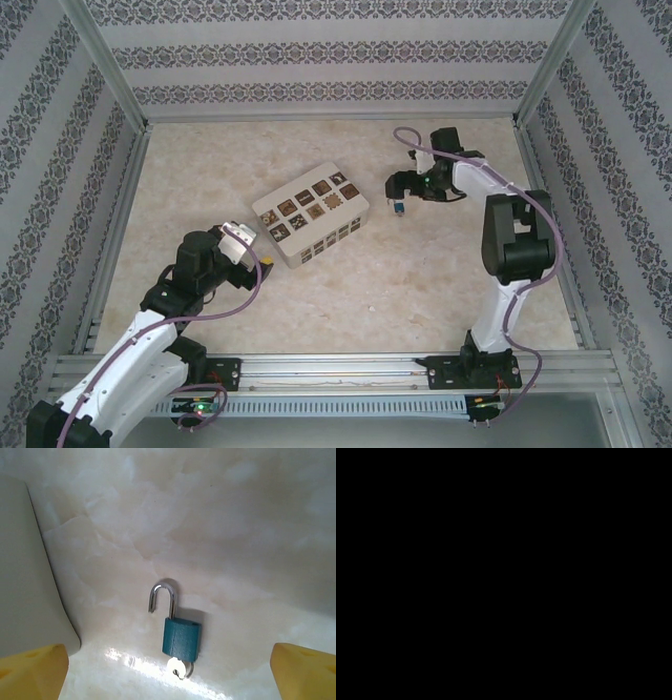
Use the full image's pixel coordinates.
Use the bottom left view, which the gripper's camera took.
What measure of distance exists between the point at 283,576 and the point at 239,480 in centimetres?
6.3

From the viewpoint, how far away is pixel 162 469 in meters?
0.142

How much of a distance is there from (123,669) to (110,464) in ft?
0.529

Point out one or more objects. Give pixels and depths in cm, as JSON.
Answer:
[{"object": "key", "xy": [178, 667], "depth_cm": 14.2}, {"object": "padlock", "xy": [181, 639], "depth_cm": 13.4}]

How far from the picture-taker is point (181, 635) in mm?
134

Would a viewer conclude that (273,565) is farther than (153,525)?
No

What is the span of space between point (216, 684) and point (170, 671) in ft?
0.106

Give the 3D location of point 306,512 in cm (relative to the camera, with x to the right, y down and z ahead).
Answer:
(7.6, -3.5, 11.3)

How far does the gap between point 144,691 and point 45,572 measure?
127mm

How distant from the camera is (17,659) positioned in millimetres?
75

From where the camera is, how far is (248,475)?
122 mm

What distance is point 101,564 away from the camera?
167 mm

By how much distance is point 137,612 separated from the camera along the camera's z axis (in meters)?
0.157

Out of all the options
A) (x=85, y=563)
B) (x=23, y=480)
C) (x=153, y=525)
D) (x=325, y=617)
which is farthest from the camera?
(x=23, y=480)

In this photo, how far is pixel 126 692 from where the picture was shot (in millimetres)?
166

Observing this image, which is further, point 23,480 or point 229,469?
point 23,480

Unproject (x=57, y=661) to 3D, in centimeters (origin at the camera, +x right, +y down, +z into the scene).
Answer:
(-4.7, 3.6, 8.6)

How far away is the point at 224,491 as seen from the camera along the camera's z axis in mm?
128
